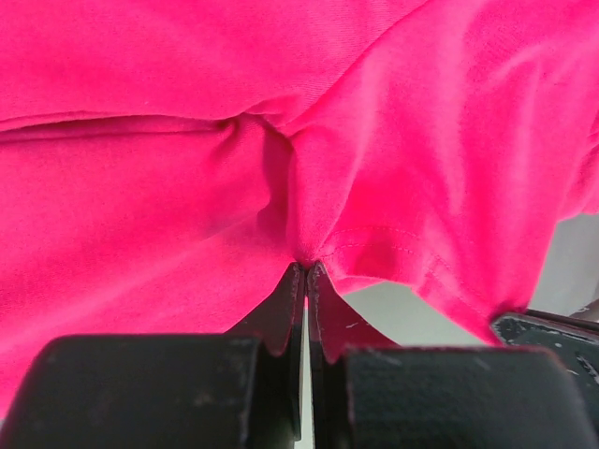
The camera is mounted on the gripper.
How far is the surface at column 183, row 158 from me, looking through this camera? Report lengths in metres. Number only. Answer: 0.120
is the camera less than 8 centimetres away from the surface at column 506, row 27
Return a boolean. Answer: False
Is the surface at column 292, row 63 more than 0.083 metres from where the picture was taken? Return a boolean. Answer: True
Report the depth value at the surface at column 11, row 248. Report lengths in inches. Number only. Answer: 4.5
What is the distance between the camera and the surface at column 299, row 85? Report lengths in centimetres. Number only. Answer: 11.6
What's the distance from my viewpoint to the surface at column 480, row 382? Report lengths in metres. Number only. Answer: 0.031
